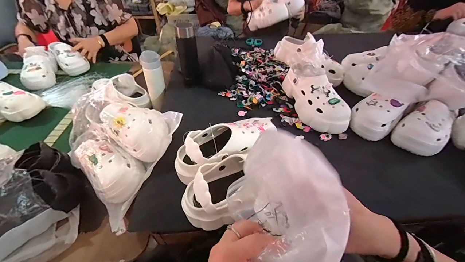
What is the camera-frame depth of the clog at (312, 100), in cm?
64.4
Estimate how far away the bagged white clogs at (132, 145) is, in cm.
57.0
